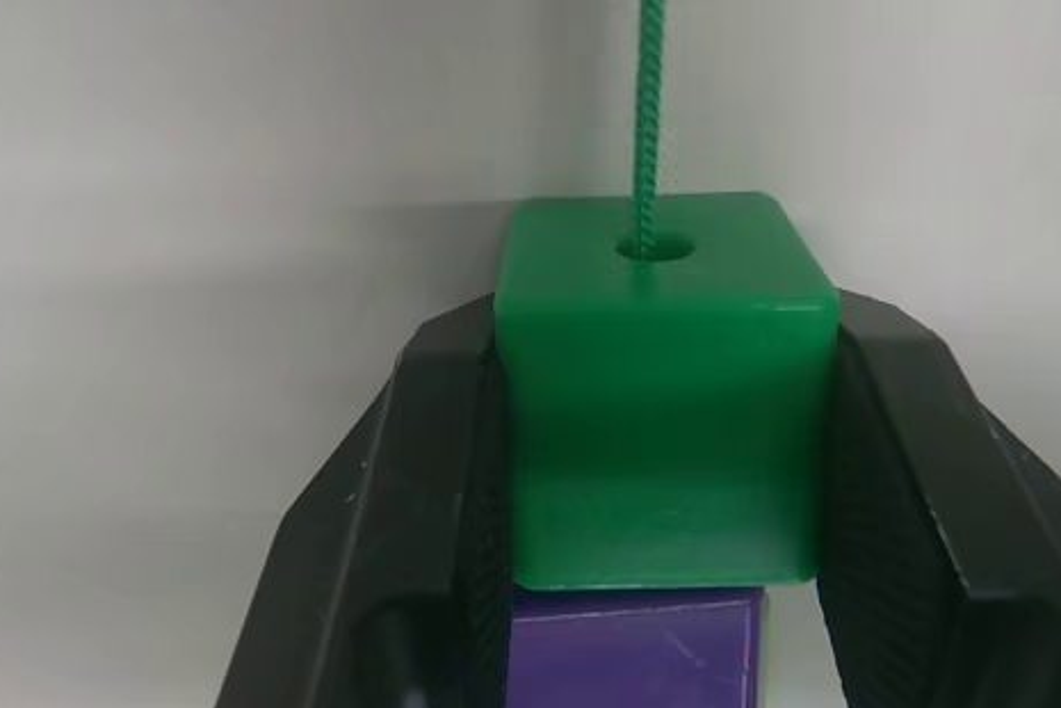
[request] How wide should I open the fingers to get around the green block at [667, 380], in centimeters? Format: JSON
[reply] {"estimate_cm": 3}
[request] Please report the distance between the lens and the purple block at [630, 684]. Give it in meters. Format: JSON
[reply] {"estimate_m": 0.09}
